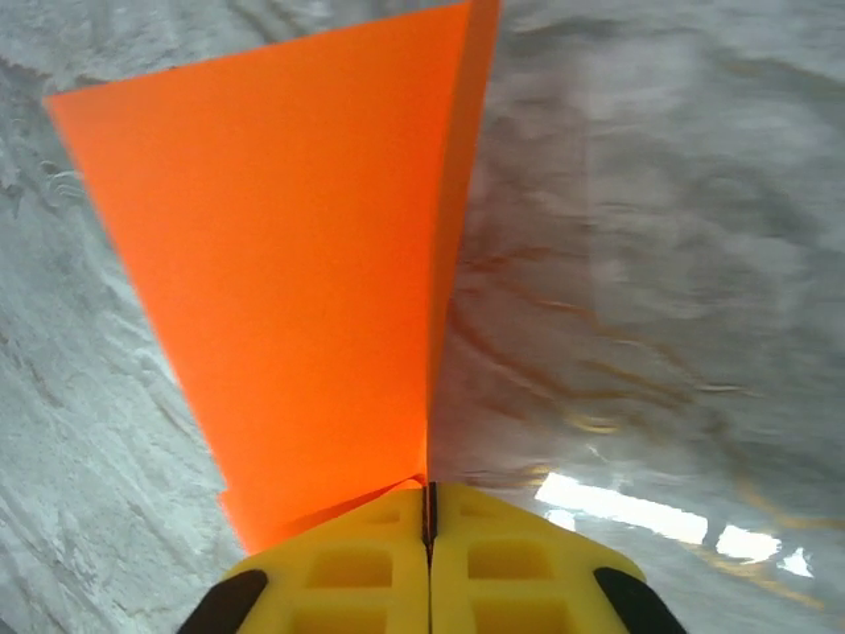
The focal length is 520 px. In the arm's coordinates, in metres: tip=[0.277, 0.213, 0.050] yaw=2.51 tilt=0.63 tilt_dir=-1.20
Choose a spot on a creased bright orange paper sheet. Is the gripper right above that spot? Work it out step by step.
Creased bright orange paper sheet: at (312, 131)
Where the gripper would land: (510, 445)
Offset right in the picture: about -0.052 m
Offset up in the picture: about 0.080 m
Picture right, in the arm's axes = (cos(yaw), sin(yaw)) = (cos(2.51), sin(2.51)) = (-0.807, 0.590)
Picture up, in the arm's axes = (-sin(yaw), cos(yaw)) = (-0.590, -0.807)
Move = offset right * picture right + offset up * picture up = -0.052 * (-0.807, 0.590) + 0.080 * (-0.590, -0.807) = (-0.005, -0.095) m
Target = tip + move = (0.277, 0.213) + (-0.005, -0.095) = (0.272, 0.118) m
Length of the move = sqrt((-0.005)^2 + (-0.095)^2) = 0.095 m
Lined up (within 0.02 m)? 0.095 >= 0.02, so no
